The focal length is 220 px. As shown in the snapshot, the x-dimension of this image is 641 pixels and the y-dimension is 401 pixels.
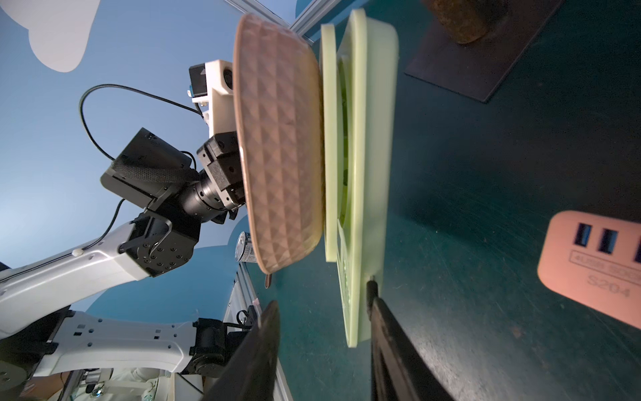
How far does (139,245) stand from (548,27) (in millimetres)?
471

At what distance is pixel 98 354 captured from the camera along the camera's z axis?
339 millimetres

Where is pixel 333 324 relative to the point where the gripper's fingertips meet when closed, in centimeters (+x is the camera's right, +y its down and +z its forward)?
(1.9, 13.8, 23.9)

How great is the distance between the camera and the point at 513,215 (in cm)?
19.0

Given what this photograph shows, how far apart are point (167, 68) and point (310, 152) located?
2.333ft

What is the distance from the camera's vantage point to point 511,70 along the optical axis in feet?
0.714

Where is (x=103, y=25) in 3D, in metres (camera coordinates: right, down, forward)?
(-0.526, -0.362, 0.540)

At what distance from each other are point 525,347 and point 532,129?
162mm

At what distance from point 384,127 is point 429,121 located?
21.8 cm

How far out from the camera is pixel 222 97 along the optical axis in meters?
0.220

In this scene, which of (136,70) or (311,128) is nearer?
(311,128)

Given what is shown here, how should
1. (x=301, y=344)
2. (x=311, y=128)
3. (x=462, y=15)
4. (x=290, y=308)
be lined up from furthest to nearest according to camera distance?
(x=290, y=308) → (x=301, y=344) → (x=462, y=15) → (x=311, y=128)

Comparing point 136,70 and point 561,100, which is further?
point 136,70

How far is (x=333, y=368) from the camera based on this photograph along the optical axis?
31.3cm

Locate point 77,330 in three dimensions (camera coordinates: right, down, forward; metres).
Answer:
(-0.362, 0.199, 0.335)

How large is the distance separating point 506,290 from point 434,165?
13.0cm

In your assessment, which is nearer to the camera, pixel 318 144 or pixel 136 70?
pixel 318 144

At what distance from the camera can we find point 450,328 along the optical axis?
0.208m

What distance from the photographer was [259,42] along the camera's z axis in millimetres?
97

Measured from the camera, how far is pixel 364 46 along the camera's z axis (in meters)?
0.087

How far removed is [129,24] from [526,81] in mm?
807

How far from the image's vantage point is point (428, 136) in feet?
0.908

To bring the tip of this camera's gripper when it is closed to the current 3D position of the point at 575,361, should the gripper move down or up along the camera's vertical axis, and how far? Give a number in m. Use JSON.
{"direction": "down", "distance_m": 0.055}

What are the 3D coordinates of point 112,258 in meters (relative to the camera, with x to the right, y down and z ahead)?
(-0.250, 0.079, 0.269)

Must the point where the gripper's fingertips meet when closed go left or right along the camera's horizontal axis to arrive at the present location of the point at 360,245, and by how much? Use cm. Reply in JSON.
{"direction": "right", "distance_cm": 1.9}

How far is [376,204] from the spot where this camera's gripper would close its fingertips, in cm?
5.2

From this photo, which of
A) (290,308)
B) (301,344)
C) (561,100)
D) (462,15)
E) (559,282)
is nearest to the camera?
(559,282)
